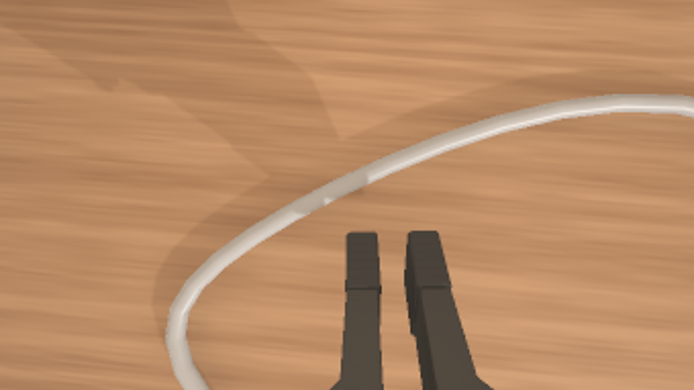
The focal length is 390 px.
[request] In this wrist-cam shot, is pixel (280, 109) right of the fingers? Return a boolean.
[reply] False
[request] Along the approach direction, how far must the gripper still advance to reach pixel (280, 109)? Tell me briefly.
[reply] The approach-axis offset between the TCP and pixel (280, 109) is 53 millimetres.
